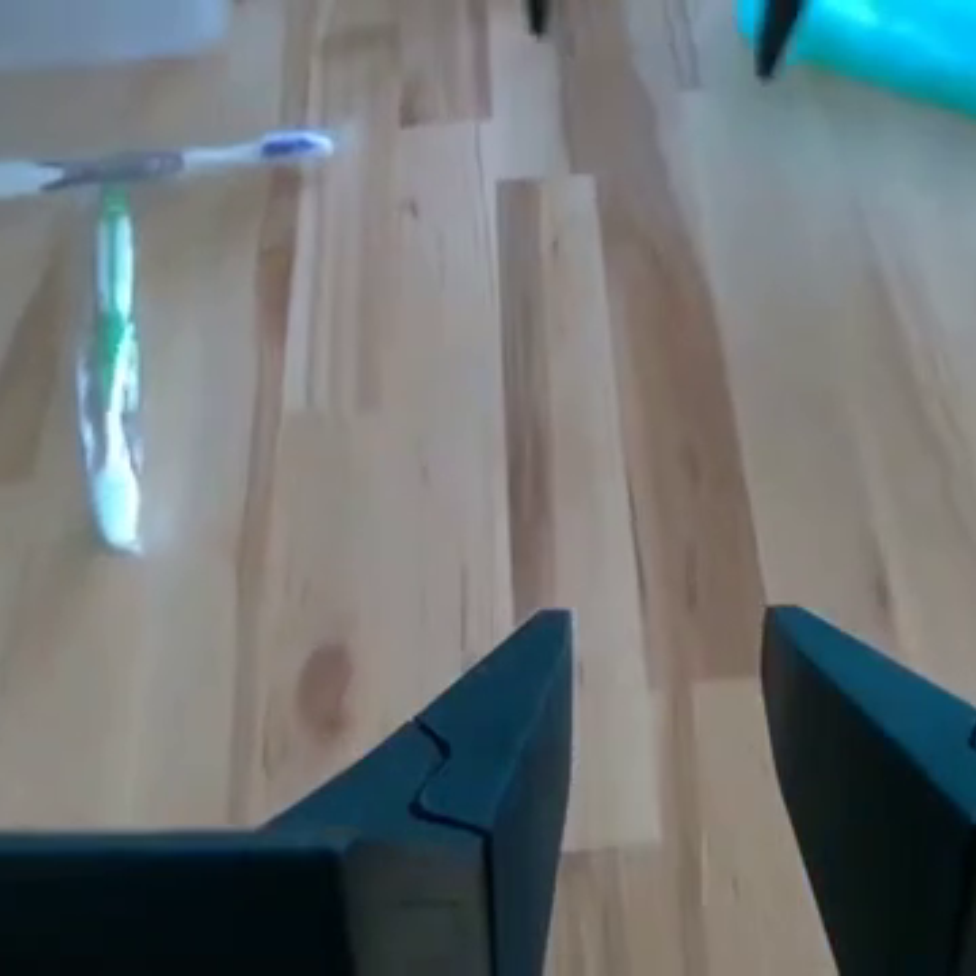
[request] I want to point straight at the toothbrush seen at (17, 177). In my camera view, up or down?
[reply] Up
[request] How much approach distance remains between the fingertips and the toothbrush seen at (17, 177)? Spell it out.
[reply] Three hundred twenty-eight millimetres
[request] Is the toothbrush seen at (17, 177) further left than the gripper is? (Y/N)
[reply] Y
